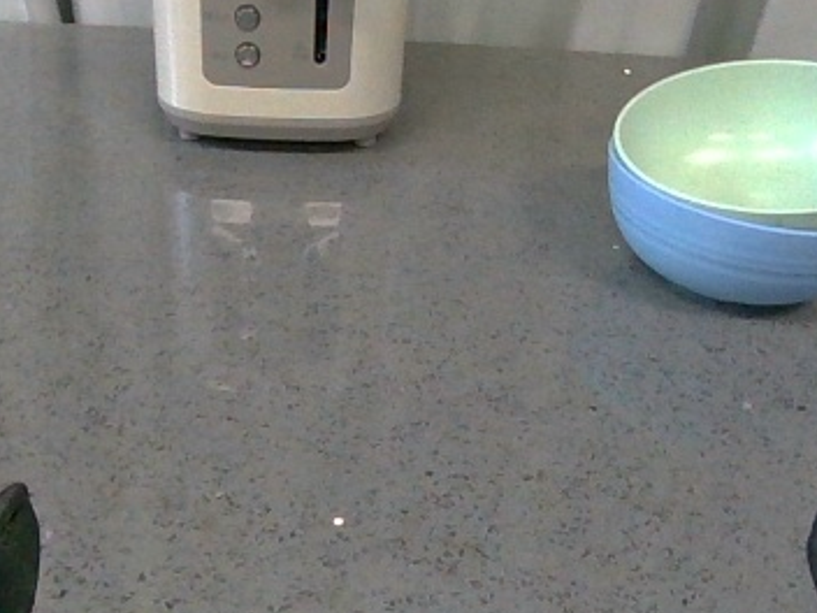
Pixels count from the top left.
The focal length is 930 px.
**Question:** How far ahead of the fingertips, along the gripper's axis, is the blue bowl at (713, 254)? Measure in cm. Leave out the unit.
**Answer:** 27.1

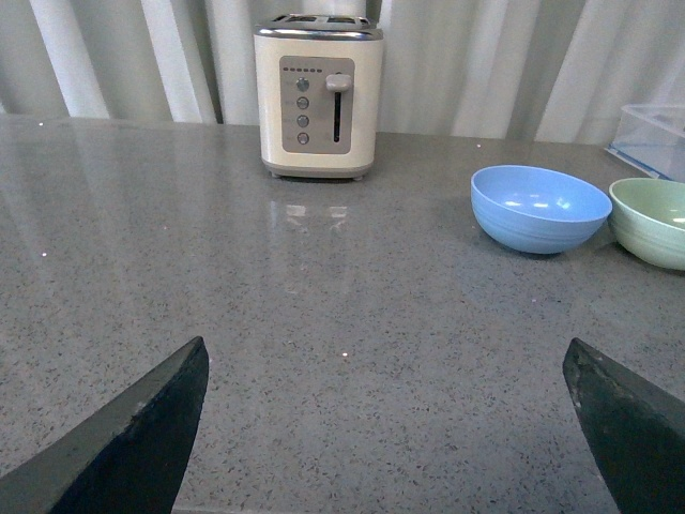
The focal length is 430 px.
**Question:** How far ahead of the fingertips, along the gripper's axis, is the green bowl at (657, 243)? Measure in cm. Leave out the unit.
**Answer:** 26.7

